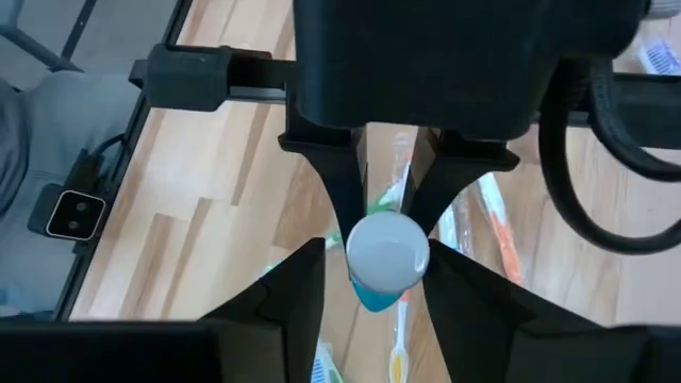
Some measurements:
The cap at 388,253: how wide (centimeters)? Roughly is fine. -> 2
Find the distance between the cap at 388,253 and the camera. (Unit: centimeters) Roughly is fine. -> 9
